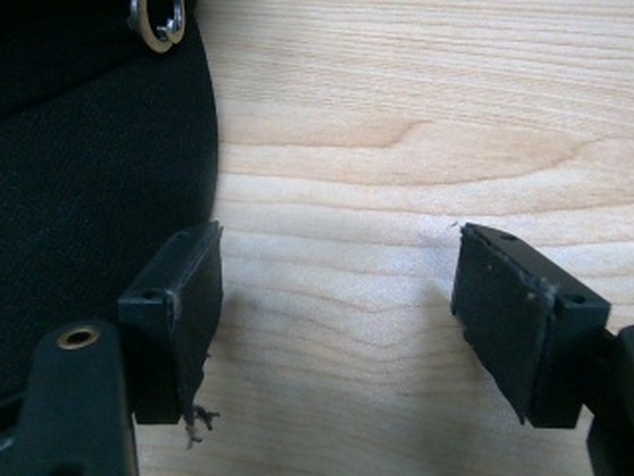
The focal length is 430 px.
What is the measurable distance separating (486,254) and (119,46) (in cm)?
9.7

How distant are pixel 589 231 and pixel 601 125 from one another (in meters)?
0.043

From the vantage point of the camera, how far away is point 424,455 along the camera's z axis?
0.094 meters

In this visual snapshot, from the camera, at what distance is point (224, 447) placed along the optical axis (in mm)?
93

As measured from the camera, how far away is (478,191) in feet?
0.425

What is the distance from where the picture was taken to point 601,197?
0.427 feet

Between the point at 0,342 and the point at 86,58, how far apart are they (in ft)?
0.212

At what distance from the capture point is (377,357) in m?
0.104

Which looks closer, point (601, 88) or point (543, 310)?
point (543, 310)

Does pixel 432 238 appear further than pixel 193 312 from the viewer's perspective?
Yes

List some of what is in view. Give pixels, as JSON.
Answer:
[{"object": "small metal eyelet", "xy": [155, 18]}]

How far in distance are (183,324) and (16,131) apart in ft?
0.197

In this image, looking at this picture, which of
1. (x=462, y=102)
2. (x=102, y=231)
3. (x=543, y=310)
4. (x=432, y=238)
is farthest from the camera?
(x=462, y=102)

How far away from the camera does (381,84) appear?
150 millimetres

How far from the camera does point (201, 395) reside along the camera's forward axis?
0.098m

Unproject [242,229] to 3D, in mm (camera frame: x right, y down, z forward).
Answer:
(-21, -2, 120)

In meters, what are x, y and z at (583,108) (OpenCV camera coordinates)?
(0.089, -0.044, 0.148)

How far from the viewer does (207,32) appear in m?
0.162
